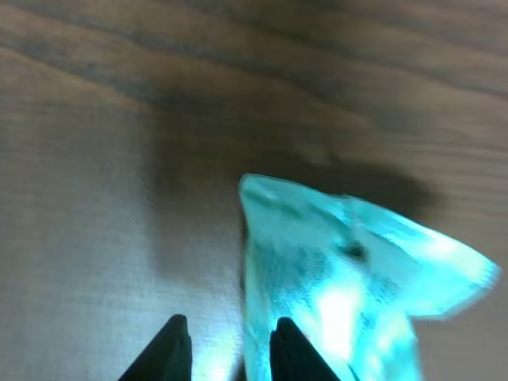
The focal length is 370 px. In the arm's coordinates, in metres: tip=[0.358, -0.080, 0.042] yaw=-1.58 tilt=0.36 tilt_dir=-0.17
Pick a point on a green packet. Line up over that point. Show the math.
Green packet: pixel (352, 270)
Going straight down, the gripper lands at: (222, 280)
Gap right in the image ≈ 0.046 m
Gap up in the image ≈ 0.007 m
Image right, in the arm's axes = (cos(yaw), sin(yaw)) = (cos(-1.58), sin(-1.58)) = (-0.009, -1.000)
Image up, in the arm's axes = (-sin(yaw), cos(yaw)) = (1.000, -0.009)
Move = gap right × image right + gap up × image up = 0.046 × (-0.009, -1.000) + 0.007 × (1.000, -0.009) = (0.007, -0.046) m
Target = tip + move = (0.358, -0.080) + (0.007, -0.046) = (0.365, -0.126) m
Distance to move = √(0.007² + (-0.046)²) = 0.047 m
Already lined up (within 0.02 m)? 0.047 ≥ 0.02, so no
